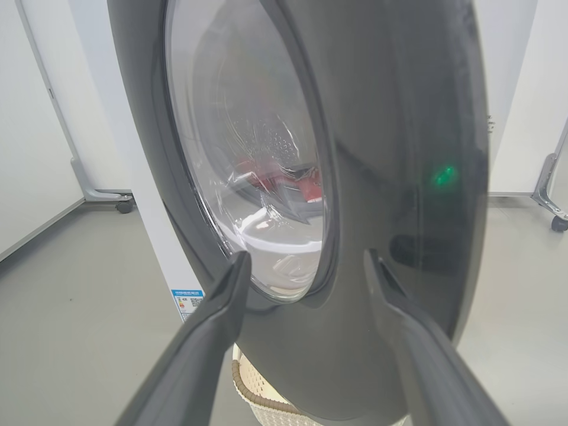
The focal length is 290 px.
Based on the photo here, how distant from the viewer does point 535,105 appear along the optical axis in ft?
2.79

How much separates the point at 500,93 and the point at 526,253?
698 mm

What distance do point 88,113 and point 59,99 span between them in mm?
99

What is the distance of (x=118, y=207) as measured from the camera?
119.5 cm

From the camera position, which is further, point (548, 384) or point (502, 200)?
point (502, 200)

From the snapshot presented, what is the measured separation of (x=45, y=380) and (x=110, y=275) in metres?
0.32

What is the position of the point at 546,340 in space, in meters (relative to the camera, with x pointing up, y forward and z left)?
(-0.272, 0.557, -0.561)

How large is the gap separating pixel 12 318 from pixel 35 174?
46.1 cm

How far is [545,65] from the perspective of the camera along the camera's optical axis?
31.21 inches

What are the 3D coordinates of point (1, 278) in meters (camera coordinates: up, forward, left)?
(-0.191, 0.855, 0.828)

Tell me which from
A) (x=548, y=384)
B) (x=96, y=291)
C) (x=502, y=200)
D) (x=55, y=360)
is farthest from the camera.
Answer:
(x=502, y=200)

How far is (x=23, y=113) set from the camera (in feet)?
2.96

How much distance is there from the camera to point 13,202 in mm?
875

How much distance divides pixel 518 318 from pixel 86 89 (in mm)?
1406

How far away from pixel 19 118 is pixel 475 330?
1.36 meters

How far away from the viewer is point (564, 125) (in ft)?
2.86

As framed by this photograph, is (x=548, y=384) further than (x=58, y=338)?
No

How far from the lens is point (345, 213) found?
0.405 feet

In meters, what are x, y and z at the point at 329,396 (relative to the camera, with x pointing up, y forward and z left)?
(-0.123, 0.187, -0.031)

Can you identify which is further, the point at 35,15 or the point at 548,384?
the point at 35,15

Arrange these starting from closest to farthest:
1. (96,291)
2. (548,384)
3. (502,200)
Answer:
(548,384) < (96,291) < (502,200)

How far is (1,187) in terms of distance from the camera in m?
0.84

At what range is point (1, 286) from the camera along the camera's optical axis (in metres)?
0.82
